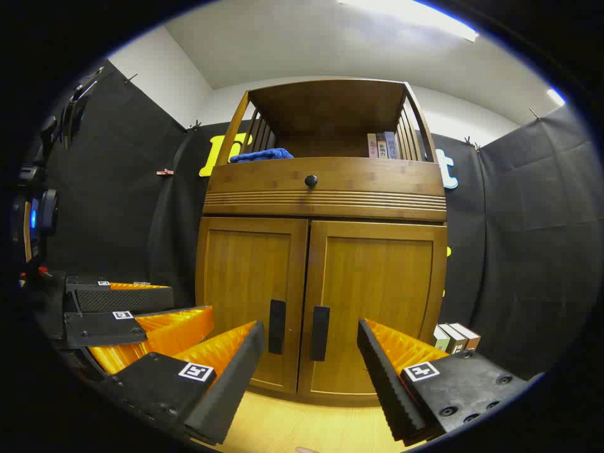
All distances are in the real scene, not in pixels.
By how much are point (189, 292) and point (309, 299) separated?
85.3 cm

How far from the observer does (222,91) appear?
172.7 centimetres

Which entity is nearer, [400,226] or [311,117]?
[400,226]

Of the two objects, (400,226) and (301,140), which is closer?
(400,226)

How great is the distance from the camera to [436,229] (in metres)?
0.33

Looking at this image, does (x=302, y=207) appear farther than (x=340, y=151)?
No

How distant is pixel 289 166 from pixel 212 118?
1.79 metres

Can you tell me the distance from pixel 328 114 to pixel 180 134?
1050 millimetres

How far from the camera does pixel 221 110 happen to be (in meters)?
1.61

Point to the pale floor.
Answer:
[309,428]

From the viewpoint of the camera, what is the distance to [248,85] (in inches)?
66.06

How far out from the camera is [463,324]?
75.9 cm

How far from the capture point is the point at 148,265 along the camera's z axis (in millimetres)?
848

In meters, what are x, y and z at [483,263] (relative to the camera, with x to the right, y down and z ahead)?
(1.027, 0.234, 0.781)

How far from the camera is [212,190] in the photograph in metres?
0.48

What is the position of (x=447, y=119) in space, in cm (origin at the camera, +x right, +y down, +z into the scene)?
(112.3, -97.6, 106.4)

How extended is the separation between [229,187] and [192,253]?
66.9cm

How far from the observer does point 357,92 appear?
1.876 ft
